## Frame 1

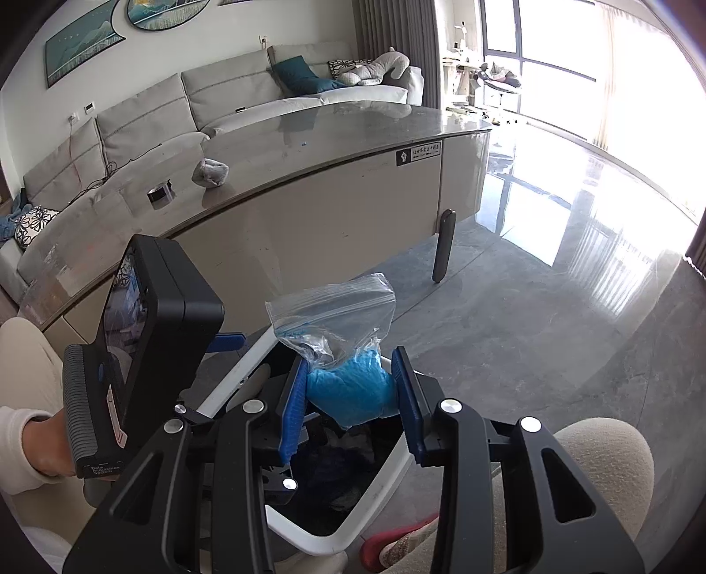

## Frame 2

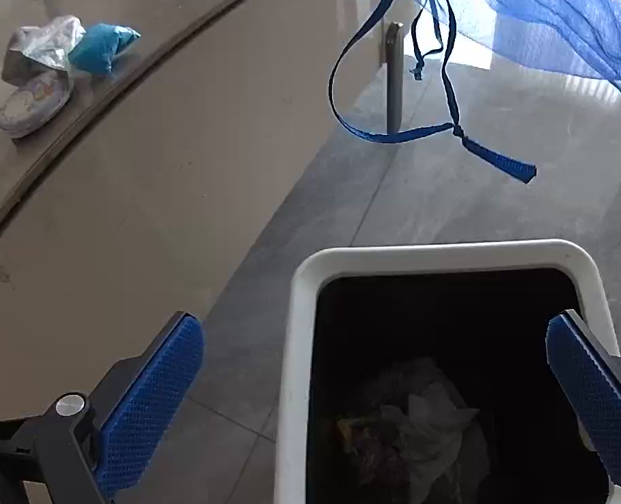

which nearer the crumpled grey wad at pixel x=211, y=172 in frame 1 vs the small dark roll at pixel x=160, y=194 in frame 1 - the crumpled grey wad
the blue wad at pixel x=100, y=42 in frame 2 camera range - 20.3cm
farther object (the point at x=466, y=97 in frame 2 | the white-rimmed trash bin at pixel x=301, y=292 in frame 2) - the point at x=466, y=97 in frame 2
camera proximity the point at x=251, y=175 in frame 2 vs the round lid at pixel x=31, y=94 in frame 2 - the round lid at pixel x=31, y=94 in frame 2
